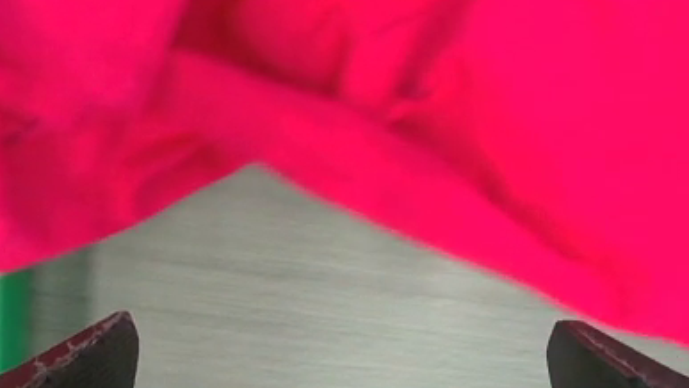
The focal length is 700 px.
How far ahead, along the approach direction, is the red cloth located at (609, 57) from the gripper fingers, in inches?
~8.0 in
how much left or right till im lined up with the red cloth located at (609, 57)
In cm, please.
Right 12.4 cm
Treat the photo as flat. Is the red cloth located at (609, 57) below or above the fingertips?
Above
